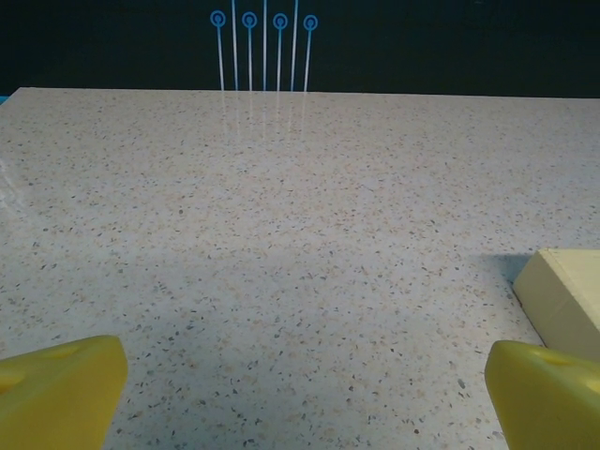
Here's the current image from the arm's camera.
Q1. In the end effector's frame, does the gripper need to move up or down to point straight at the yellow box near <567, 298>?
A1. down

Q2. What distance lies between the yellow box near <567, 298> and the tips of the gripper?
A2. 196 millimeters

